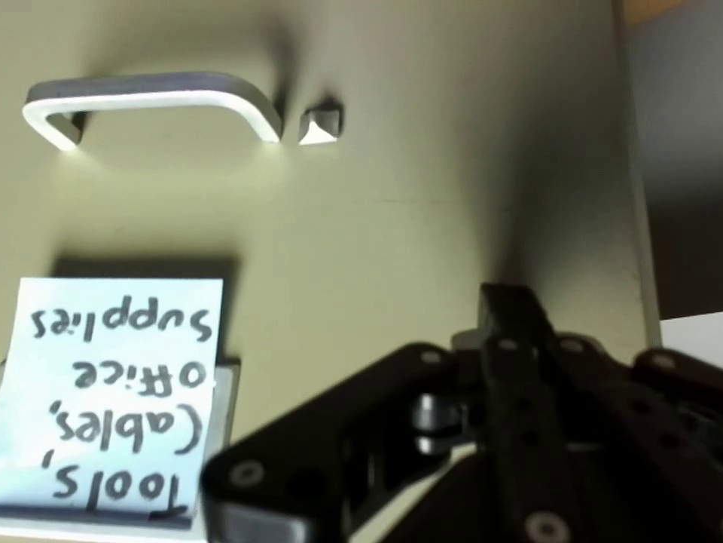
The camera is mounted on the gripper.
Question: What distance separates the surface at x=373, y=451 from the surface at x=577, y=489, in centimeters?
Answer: 4.0 cm

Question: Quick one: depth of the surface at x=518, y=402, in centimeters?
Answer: 9.6 cm

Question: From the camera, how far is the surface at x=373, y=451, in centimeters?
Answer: 10.3 cm

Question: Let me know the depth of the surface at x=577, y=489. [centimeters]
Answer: 7.4 cm

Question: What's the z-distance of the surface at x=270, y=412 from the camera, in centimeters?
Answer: 20.0 cm

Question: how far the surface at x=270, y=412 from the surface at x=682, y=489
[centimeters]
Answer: 15.0 cm

